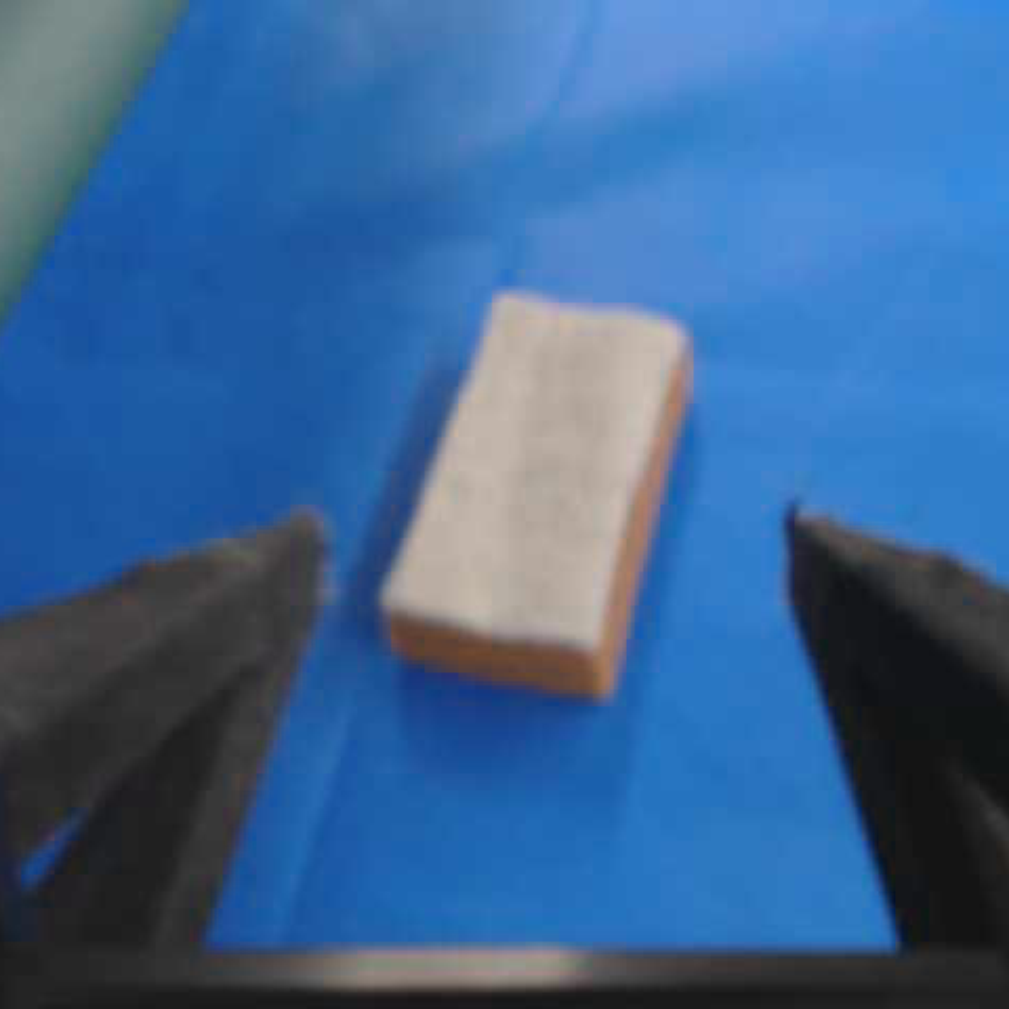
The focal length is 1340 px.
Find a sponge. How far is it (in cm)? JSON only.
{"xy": [543, 495], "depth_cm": 33.7}
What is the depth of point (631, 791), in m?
0.325
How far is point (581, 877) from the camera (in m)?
0.314
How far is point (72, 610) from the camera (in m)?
0.122
